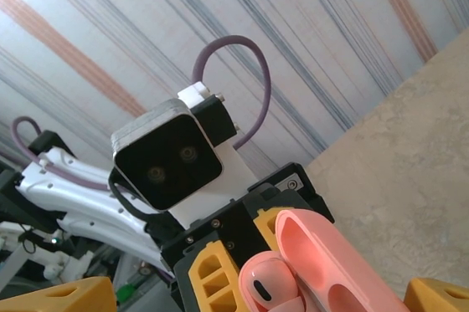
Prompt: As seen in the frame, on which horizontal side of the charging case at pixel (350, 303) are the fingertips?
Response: left

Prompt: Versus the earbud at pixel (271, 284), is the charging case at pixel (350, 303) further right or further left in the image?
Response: right

